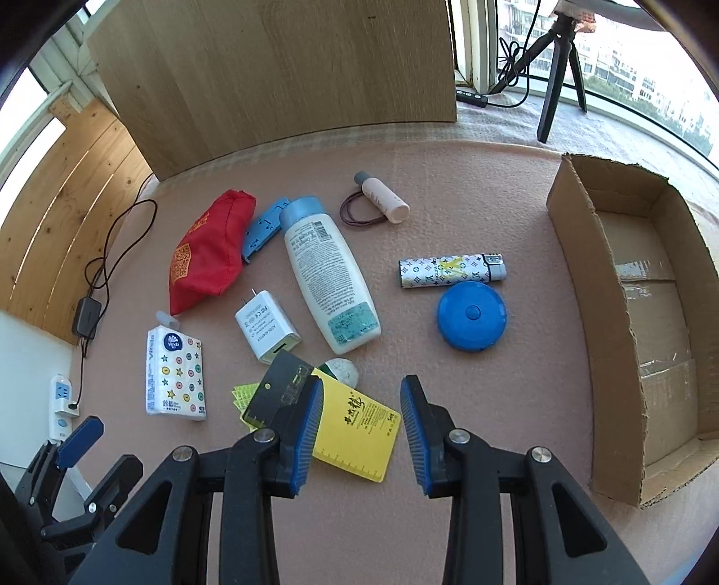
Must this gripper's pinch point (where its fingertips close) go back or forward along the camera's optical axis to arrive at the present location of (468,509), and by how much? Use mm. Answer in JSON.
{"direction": "back", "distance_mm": 81}

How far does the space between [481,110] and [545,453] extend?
396mm

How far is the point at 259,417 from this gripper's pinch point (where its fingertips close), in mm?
61

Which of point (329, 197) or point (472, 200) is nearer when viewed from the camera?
point (472, 200)

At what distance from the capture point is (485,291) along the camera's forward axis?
17.8cm

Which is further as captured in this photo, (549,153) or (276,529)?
(549,153)

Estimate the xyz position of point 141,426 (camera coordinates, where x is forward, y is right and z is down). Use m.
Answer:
(0.218, -0.245, 0.128)

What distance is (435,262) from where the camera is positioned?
0.649 ft

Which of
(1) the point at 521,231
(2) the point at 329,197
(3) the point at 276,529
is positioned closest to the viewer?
(3) the point at 276,529

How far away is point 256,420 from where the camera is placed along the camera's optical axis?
0.14m

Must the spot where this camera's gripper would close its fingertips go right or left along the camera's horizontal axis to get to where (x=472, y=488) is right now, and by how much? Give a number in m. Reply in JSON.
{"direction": "right", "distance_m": 0.026}

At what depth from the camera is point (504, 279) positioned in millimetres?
187

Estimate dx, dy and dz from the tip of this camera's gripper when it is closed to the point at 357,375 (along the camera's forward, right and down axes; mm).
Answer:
(50, -3, 5)

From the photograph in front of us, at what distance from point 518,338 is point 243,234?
0.25 metres

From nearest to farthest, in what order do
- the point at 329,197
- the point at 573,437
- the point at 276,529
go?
the point at 573,437 → the point at 276,529 → the point at 329,197

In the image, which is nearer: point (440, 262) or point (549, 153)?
point (440, 262)

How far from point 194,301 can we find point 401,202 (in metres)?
0.21

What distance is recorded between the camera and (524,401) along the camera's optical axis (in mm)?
158

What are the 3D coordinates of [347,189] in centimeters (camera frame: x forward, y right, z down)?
(26.0, -1.3, -12.3)

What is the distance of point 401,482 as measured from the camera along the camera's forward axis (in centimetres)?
15.8

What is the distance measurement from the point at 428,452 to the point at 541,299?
167mm

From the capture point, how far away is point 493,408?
16.2cm

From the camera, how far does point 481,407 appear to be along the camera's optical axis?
16.5cm

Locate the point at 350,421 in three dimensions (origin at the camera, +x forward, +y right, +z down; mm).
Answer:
(156, -6, 65)

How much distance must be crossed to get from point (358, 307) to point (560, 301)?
0.514 ft

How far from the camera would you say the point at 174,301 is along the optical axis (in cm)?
23.6

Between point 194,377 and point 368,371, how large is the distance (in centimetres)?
15.1
